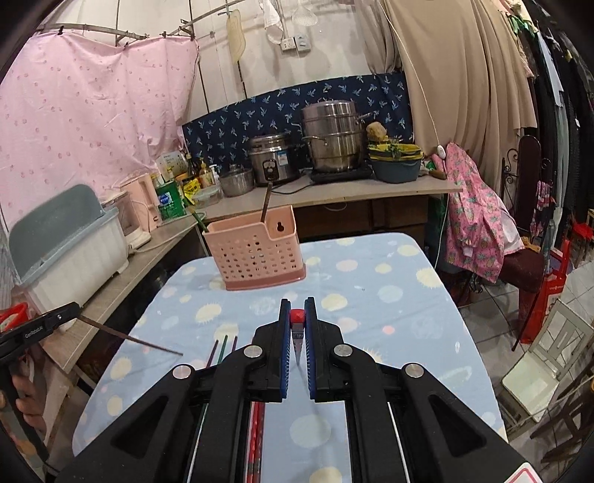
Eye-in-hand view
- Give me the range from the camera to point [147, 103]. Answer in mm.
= 893
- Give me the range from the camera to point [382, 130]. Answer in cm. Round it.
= 96
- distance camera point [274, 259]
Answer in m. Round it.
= 0.46
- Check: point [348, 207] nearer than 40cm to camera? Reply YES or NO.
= NO
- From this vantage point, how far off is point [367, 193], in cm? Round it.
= 81
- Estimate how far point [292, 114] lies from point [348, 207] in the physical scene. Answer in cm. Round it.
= 70
